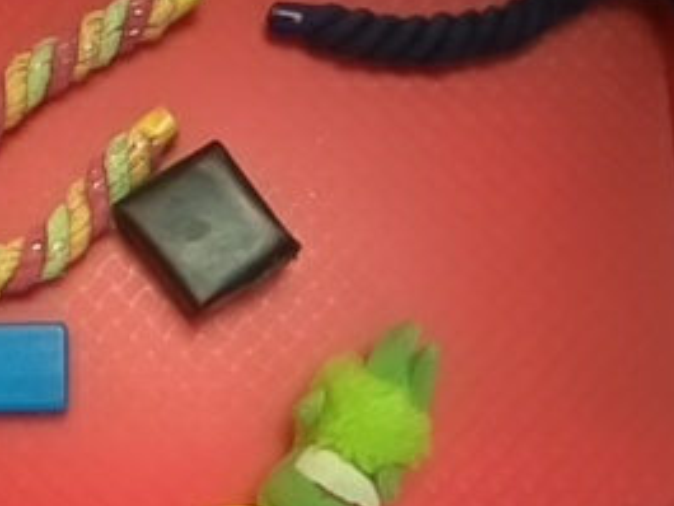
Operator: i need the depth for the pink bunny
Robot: not in this picture
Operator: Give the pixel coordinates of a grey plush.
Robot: no grey plush visible
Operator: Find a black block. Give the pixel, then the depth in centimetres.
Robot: (207, 227), 29.8 cm
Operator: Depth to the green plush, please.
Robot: 28.2 cm
